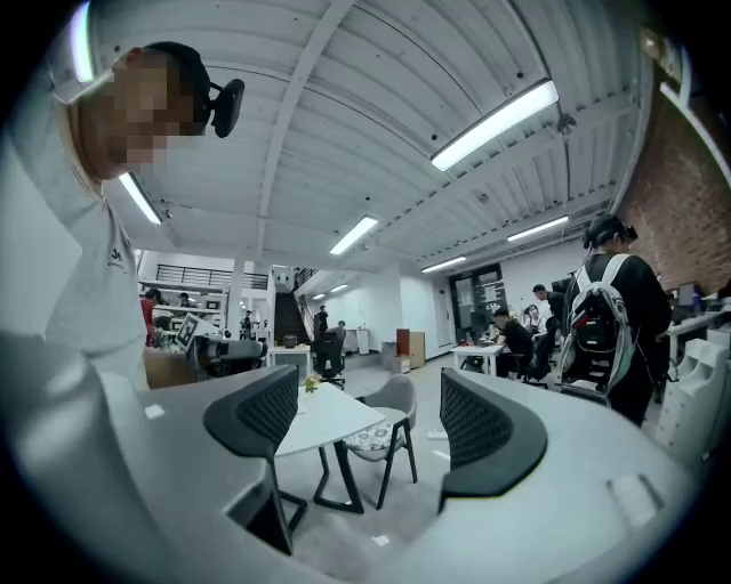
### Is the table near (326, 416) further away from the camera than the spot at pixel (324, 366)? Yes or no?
No.

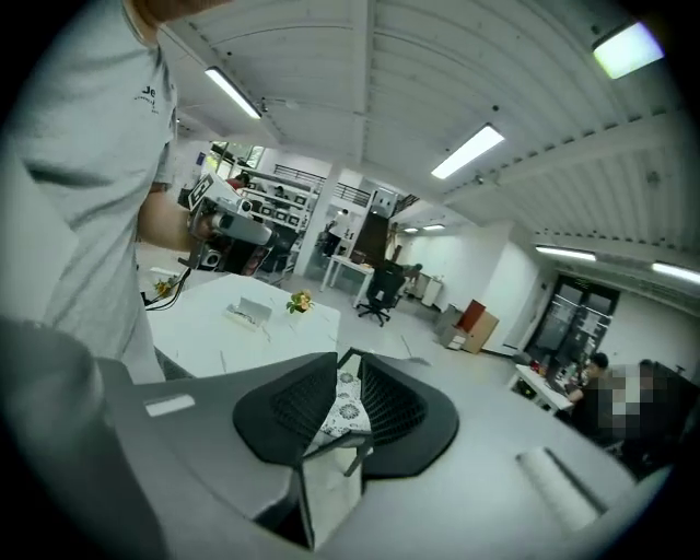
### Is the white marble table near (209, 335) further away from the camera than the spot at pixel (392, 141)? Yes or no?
No.

